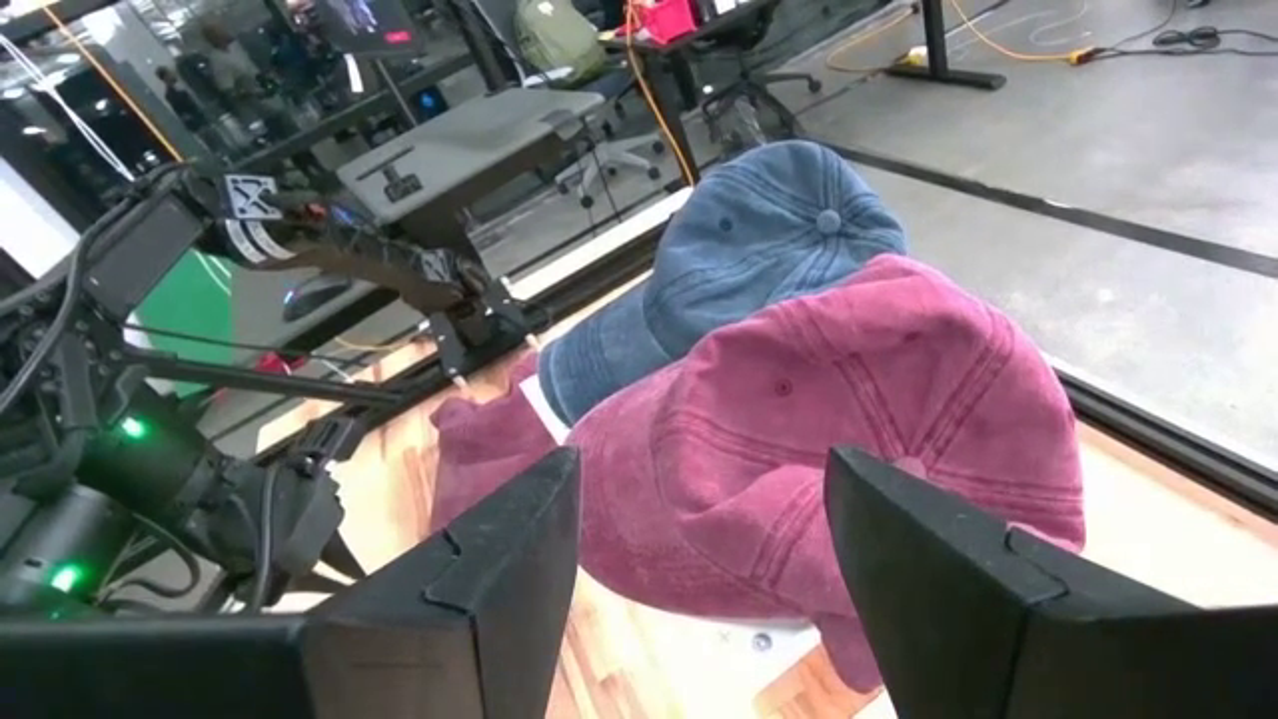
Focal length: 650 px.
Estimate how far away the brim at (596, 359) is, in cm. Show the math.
Real span ≈ 8.3 cm
Endpoints: (546, 392), (647, 328)
Span in pixels = √((647 - 546)² + (392 - 328)²) = 120 px
Depth = focal length × real span / span in pixels = 650 × 8.3 / 120 = 45.0 cm
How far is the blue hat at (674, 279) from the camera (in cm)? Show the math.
Real span ≈ 24.4 cm
Endpoints: (545, 347), (864, 182)
Span in pixels = √((864 - 545)² + (347 - 182)²) = 359 px
Depth = focal length × real span / span in pixels = 650 × 24.4 / 359 = 44.2 cm
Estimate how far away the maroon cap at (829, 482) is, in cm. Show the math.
Real span ≈ 21.0 cm
Endpoints: (647, 605), (1034, 346)
Span in pixels = √((1034 - 647)² + (605 - 346)²) = 466 px
Depth = focal length × real span / span in pixels = 650 × 21.0 / 466 = 29.3 cm
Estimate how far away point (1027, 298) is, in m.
1.833
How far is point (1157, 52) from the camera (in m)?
2.620
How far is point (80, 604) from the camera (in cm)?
31.2
